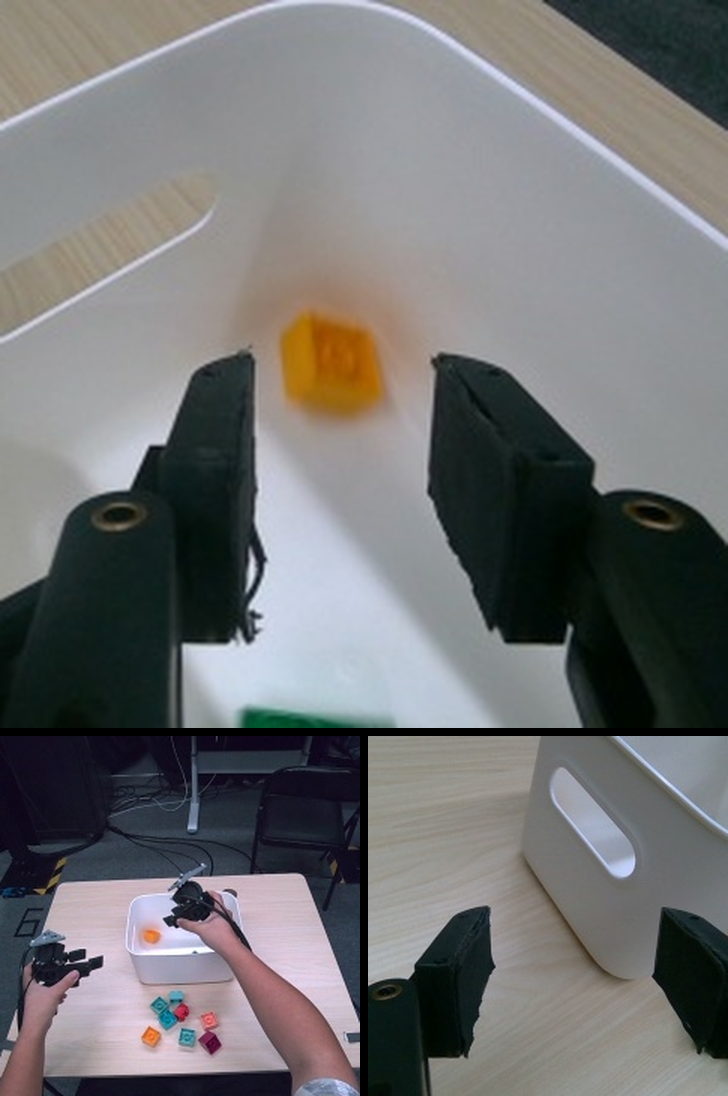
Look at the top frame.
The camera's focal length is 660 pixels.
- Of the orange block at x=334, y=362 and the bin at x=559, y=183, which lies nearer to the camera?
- Looks like the bin.
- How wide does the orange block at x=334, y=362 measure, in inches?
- Close to 1.5 inches.
